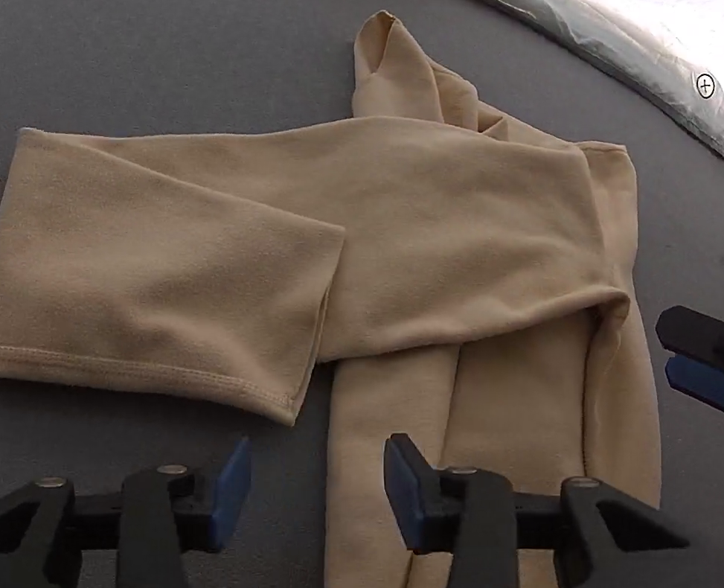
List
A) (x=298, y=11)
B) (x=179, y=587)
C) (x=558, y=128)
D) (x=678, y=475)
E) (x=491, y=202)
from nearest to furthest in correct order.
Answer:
(x=179, y=587), (x=491, y=202), (x=678, y=475), (x=298, y=11), (x=558, y=128)

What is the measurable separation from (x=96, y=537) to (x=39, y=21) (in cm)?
25.2

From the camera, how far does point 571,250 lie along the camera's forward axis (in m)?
0.202

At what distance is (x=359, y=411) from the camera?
18.0cm

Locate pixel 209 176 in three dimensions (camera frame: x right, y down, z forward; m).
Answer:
(-0.057, -0.045, 0.203)

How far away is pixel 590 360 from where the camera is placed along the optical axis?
0.205m

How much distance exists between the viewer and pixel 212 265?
0.176 m

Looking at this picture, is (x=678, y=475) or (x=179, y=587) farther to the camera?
(x=678, y=475)

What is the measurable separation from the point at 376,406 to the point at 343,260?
52 millimetres

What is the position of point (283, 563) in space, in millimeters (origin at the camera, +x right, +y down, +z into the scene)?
(-24, 84, 159)

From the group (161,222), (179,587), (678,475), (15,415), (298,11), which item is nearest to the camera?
(179,587)

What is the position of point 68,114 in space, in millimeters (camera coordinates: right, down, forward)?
(-121, -77, 202)

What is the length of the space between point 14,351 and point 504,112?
270 millimetres

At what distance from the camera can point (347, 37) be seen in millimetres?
301

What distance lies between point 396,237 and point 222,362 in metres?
0.074

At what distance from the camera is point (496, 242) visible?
19.5 centimetres

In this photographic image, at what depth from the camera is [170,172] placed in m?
0.197

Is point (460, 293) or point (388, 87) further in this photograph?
point (388, 87)

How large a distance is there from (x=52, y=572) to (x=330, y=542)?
110 millimetres

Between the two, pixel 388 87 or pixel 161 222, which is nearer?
pixel 161 222

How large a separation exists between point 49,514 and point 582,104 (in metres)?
0.424

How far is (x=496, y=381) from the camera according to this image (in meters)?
0.192

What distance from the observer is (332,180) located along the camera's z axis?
0.206 meters
